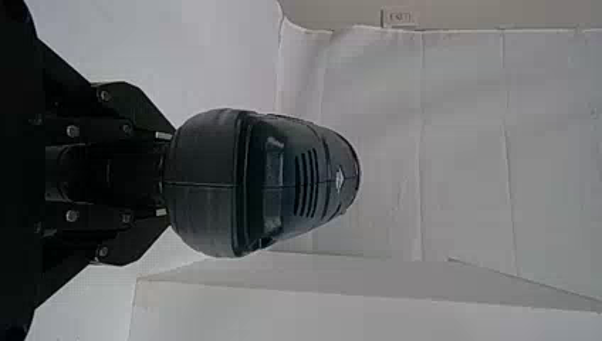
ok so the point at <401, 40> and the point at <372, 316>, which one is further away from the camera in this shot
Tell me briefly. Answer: The point at <401, 40>.
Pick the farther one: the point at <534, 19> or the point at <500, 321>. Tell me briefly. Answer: That's the point at <534, 19>.
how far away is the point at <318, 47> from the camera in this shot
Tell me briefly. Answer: 93.1 centimeters, roughly.
